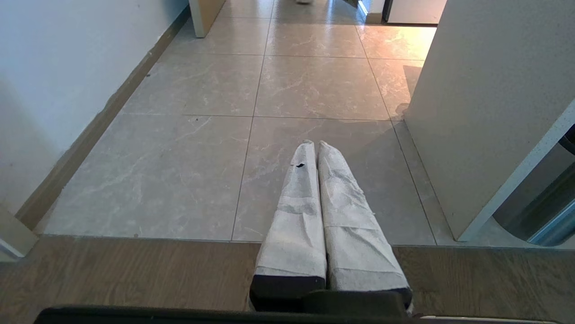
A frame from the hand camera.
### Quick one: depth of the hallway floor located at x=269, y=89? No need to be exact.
1.44 meters

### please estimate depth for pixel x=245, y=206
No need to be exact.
0.95 meters

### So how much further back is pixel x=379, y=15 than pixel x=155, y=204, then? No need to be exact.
1.14 meters

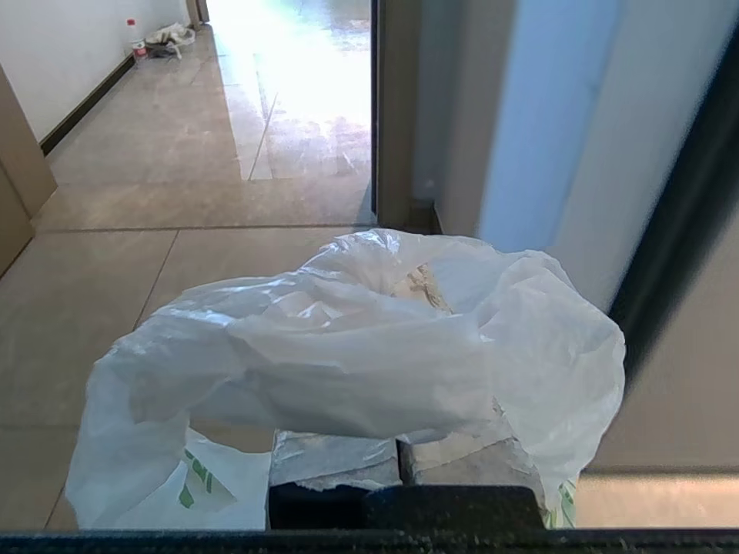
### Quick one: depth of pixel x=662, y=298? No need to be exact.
0.57 meters

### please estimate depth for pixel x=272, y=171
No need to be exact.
1.54 meters

